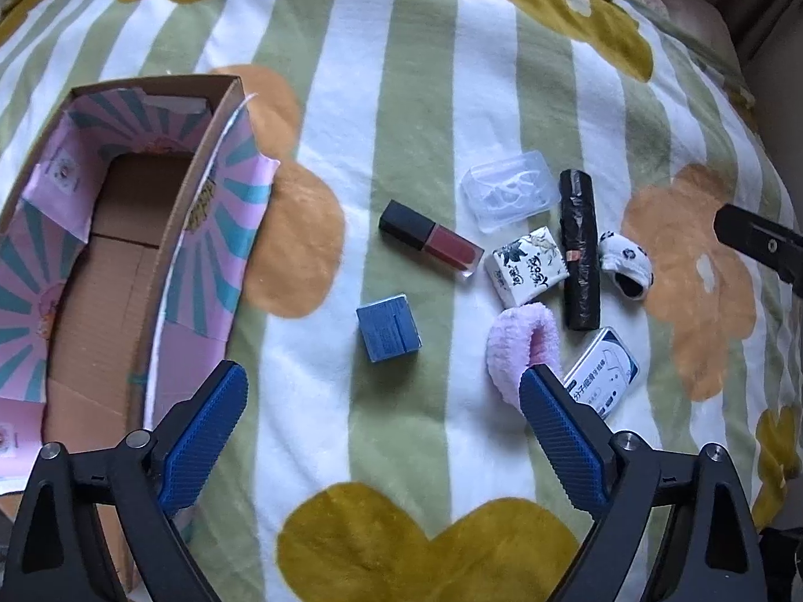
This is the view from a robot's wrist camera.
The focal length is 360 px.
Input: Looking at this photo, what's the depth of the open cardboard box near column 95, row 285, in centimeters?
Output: 25.1 centimeters
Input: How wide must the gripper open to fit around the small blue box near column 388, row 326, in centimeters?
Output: 3.8 centimeters
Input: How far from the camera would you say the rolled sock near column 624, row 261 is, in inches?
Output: 11.0 inches
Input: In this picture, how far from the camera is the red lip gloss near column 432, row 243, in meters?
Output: 0.277 meters
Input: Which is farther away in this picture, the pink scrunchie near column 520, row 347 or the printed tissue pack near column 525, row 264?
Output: the printed tissue pack
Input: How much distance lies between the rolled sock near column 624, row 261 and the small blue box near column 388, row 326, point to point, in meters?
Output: 0.229 meters
